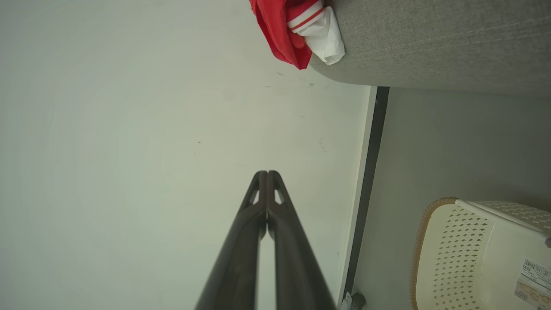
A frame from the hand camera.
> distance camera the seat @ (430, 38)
~152mm
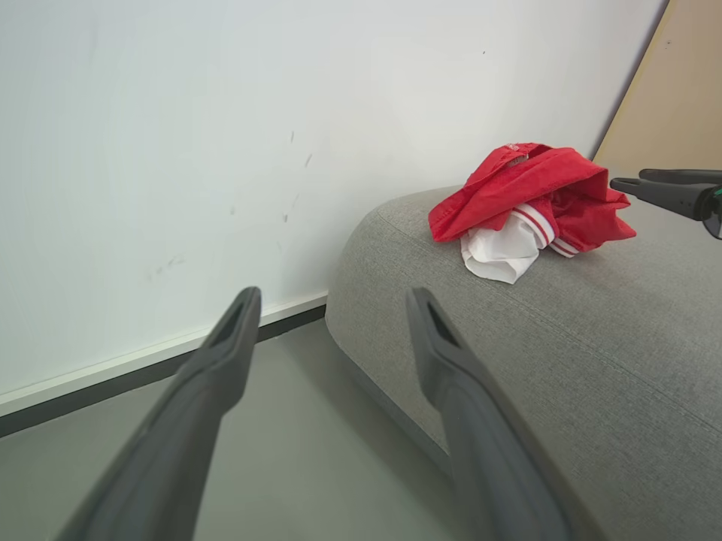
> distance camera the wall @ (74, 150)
~341mm
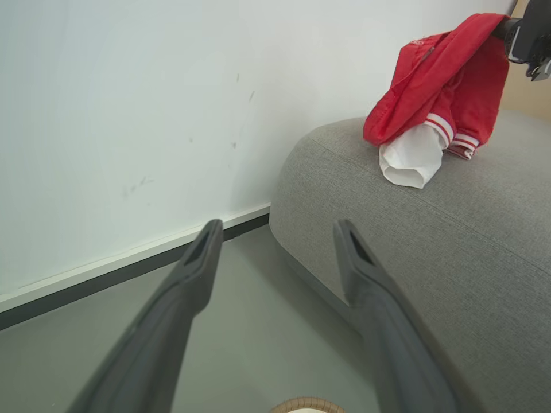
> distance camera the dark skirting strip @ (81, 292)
~477mm
